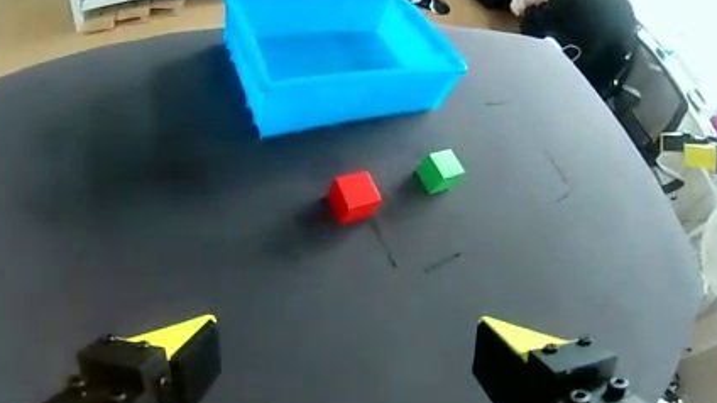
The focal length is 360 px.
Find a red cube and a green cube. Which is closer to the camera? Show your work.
Red cube: at (354, 197), depth: about 27.9 cm
Green cube: at (440, 171), depth: about 31.9 cm
Compare the depths: 27.9 < 31.9
Closer: red cube
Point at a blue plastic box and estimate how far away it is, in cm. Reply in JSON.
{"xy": [323, 53], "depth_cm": 40.0}
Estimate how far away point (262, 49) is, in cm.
37.3
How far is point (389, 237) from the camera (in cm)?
29.9
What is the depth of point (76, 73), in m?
0.298
